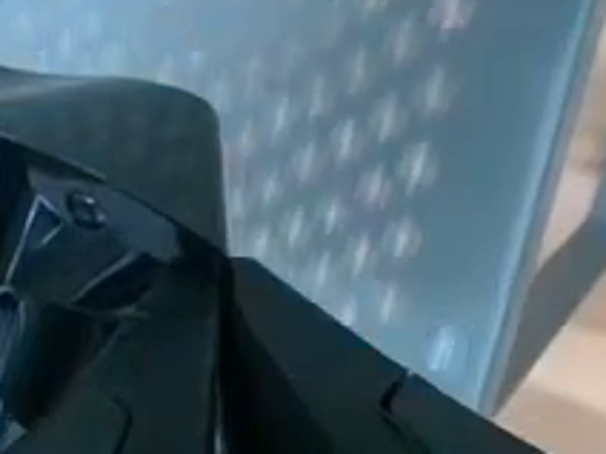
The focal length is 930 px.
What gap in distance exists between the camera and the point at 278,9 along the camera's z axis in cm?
19.1

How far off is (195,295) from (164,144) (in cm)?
3.6

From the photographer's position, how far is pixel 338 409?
72mm

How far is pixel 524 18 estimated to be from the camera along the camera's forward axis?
0.168 m

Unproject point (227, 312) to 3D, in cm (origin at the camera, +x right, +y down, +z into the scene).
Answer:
(-0.8, 0.8, 9.3)

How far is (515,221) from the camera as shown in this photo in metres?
0.182

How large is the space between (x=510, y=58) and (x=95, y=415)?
124mm

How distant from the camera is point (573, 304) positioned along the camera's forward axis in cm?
35.2

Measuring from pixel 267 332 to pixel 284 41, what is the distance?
0.384ft

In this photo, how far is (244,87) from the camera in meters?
0.203

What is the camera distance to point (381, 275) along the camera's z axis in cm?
20.1

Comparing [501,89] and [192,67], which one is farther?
[192,67]

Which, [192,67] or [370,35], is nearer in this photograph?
[370,35]

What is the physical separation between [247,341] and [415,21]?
4.13 inches

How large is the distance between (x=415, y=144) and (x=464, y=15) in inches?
1.07

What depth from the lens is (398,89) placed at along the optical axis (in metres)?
0.184

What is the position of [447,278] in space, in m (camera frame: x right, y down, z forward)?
(0.028, 0.010, 0.194)

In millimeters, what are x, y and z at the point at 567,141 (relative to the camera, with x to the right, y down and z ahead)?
(46, -16, 175)

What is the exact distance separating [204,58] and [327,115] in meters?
0.032

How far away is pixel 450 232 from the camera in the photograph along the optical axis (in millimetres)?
190
